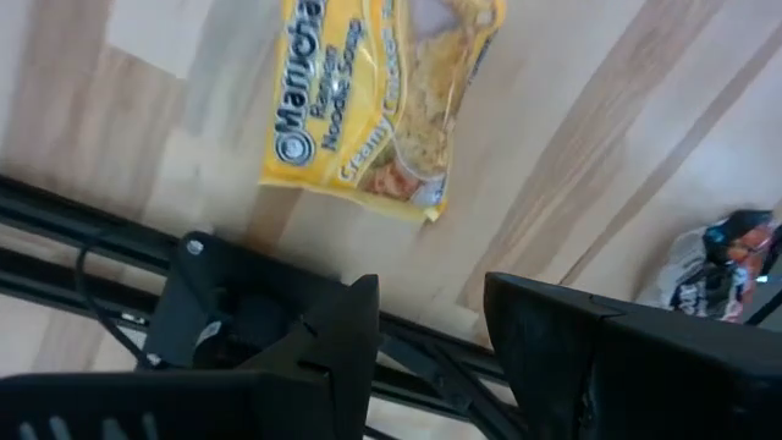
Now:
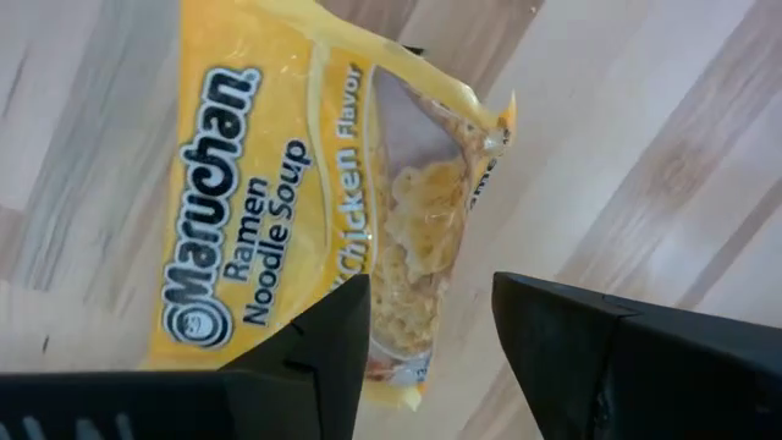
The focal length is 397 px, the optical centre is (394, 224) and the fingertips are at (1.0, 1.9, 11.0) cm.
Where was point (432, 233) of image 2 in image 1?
[443, 82]
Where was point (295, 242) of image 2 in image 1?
[354, 90]
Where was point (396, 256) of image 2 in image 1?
[419, 99]
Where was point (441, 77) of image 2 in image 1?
out of view
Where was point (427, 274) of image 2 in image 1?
[440, 112]
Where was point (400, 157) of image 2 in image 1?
[421, 30]
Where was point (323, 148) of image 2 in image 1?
[372, 24]
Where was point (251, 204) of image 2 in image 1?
[327, 64]
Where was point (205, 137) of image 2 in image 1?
[299, 17]
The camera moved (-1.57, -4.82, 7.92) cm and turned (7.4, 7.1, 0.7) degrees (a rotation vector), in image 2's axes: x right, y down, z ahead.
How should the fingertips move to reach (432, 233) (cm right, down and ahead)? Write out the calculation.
Match in image 1: (443, 82)
Lens distortion: small
Corrected for the turn = (443, 82) rotated by (-7.4, -7.1, -0.7) degrees = (391, 138)
Parallax in y = 138 - 233 = -95 px
Pixels from centre = 138 - 224 = -86 px
Depth = (focal length * move down - pixels from centre * move ahead) / parallax = (397 * (-4.82) - (-86) * 7.92) / (-95) = (-1913.54 - (-681.12)) / (-95) = -1232.42 / (-95) = 13.0 cm
Right of the camera = (x - centre x) * depth / focal length = (432 - 394) * 13.0 / 397 = 1.2 cm
Down from the camera = (y - centre y) * depth / focal length = (233 - 224) * 13.0 / 397 = 0.3 cm
From the fingertips = (right, down, depth) - fingertips = (1.2, 0.3, 13.0) - (1.0, 1.9, 11.0) = (0.2, -1.6, 2.0) cm
Is that point where the fingertips would close? no
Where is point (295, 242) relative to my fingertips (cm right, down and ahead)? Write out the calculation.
Match in image 1: (354, 90)
Lens distortion: small
Corrected for the turn = (354, 90) rotated by (-7.4, -7.1, -0.7) degrees = (304, 144)
Parallax in y = 144 - 242 = -98 px
Pixels from centre = 144 - 224 = -80 px
Depth = (focal length * move down - pixels from centre * move ahead) / parallax = (397 * (-4.82) - (-80) * 7.92) / (-98) = (-1913.54 - (-633.6)) / (-98) = -1279.94 / (-98) = 13.1 cm
Right of the camera = (x - centre x) * depth / focal length = (295 - 394) * 13.1 / 397 = -3.3 cm
Down from the camera = (y - centre y) * depth / focal length = (242 - 224) * 13.1 / 397 = 0.6 cm
From the fingertips = (right, down, depth) - fingertips = (-3.3, 0.6, 13.1) - (1.0, 1.9, 11.0) = (-4.3, -1.3, 2.1) cm
Is that point where the fingertips would close? no
